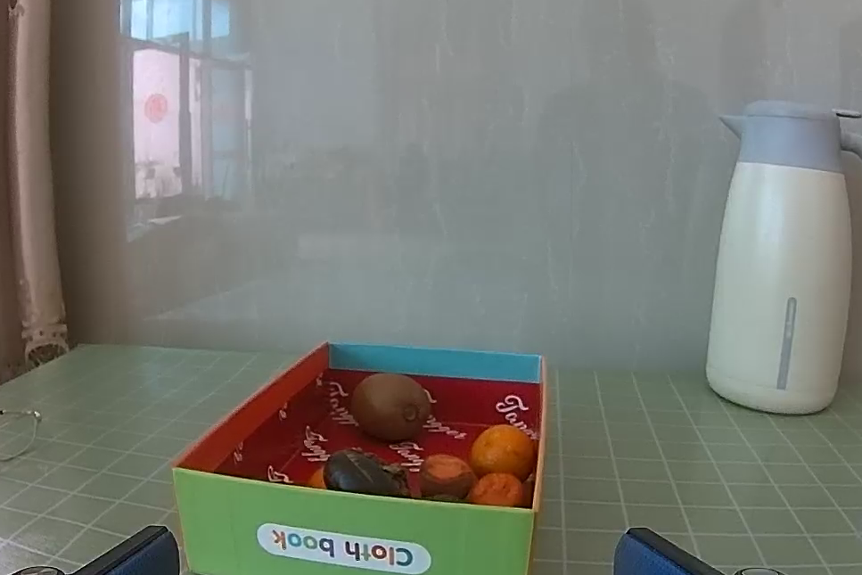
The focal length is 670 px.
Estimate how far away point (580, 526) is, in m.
0.353
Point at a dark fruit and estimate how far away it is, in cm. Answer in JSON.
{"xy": [352, 471], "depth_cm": 29.6}
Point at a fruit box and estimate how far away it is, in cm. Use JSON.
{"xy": [253, 522], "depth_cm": 28.3}
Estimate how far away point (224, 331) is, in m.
0.732
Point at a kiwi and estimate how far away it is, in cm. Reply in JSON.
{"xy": [387, 406], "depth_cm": 44.5}
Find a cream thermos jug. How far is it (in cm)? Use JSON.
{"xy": [783, 257], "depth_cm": 46.9}
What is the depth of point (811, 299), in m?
0.466
